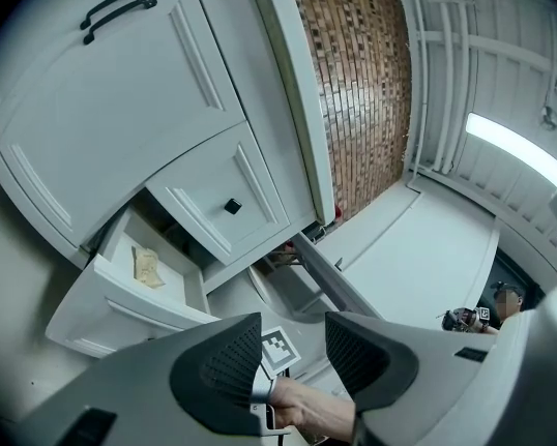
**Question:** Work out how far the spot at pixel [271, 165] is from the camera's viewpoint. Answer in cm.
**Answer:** 34.4

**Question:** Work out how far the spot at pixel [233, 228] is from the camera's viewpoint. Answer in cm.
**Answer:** 38.3

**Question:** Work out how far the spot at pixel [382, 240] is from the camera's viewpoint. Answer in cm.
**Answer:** 143.9

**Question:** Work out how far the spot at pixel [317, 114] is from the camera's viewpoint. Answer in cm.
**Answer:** 28.4

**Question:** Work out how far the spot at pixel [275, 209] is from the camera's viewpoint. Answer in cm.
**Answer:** 41.0

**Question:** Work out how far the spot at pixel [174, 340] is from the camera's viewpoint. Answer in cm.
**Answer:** 5.1

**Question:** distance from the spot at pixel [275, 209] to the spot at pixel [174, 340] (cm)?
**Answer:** 37.1

